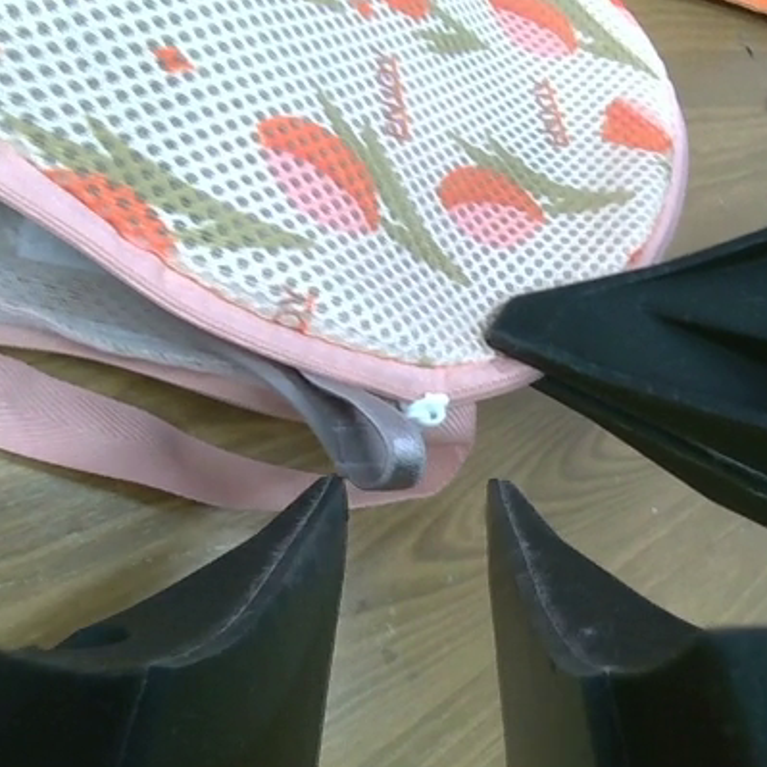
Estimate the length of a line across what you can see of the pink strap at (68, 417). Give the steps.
Real span ≈ 1.7 cm
Edges: (54, 464), (78, 389)
Span in the image = √((78 − 54)² + (464 − 389)²) = 79 px
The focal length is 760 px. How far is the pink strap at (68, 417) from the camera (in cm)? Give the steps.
Depth = focal length × real span / span in the image = 760 × 1.7 / 79 = 16.4 cm
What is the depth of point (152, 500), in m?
0.18
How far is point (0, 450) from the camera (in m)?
0.16
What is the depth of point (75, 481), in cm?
16.9
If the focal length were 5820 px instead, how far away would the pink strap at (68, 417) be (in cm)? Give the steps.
Depth = focal length × real span / span in the image = 5820 × 1.7 / 79 = 125.2 cm
